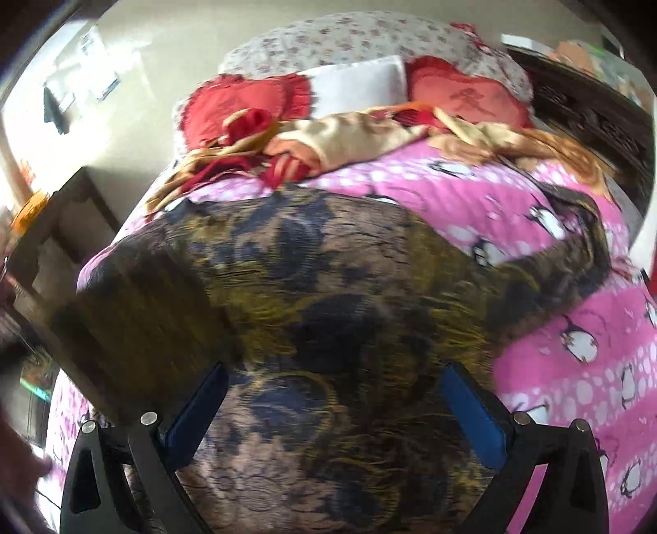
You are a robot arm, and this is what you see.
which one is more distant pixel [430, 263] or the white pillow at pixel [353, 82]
I'd go with the white pillow at pixel [353, 82].

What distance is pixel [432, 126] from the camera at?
Around 290 mm.

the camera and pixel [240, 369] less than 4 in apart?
No.

